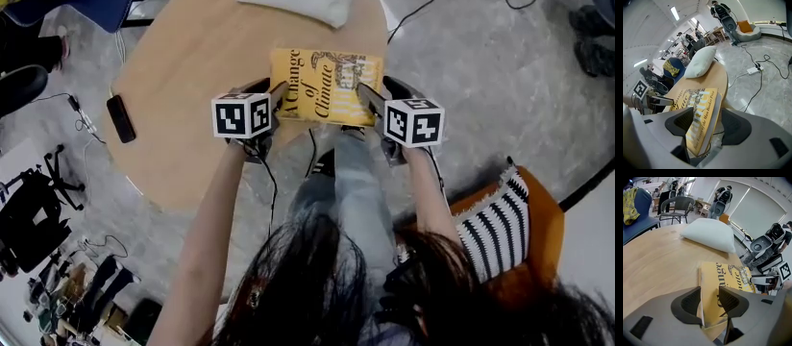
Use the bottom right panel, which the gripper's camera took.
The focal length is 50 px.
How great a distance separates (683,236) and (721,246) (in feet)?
0.51

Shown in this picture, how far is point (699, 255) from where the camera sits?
179mm

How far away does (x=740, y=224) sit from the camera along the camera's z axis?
1.64 metres

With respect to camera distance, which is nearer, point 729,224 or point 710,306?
point 710,306

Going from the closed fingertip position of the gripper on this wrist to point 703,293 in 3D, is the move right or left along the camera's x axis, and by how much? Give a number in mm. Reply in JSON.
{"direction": "left", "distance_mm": 23}

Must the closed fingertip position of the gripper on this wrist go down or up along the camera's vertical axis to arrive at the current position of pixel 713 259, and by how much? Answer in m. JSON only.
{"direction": "up", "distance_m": 0.061}

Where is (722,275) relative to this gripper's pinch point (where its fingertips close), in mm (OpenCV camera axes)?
(24, -20, 14)

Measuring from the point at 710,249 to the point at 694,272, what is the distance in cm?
12.3

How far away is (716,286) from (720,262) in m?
0.11

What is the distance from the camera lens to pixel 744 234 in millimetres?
1617

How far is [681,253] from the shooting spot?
16.0 centimetres

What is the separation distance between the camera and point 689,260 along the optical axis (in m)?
0.16

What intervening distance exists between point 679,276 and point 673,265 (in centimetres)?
3.9

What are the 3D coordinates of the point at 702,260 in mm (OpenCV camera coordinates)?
(-17, -3, 173)

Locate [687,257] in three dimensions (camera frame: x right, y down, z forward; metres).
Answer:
(-0.065, -0.013, 0.159)

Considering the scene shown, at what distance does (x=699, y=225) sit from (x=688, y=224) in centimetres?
12.0

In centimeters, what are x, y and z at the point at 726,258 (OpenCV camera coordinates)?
(9.0, -1.4, 22.7)

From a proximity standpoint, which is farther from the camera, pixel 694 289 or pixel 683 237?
pixel 683 237

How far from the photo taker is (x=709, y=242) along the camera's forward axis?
0.615 ft

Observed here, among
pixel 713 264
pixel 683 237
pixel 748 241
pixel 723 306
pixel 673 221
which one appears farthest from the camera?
pixel 748 241

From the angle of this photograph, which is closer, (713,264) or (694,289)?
(694,289)

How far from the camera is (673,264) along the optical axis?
0.13 metres

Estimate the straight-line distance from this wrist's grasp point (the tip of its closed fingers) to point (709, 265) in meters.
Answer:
0.05

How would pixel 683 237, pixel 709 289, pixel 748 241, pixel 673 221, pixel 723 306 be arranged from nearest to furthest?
pixel 723 306 → pixel 709 289 → pixel 683 237 → pixel 673 221 → pixel 748 241

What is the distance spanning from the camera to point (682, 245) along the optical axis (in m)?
0.17

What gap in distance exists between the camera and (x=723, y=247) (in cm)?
19.1

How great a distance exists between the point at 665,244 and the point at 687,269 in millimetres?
135
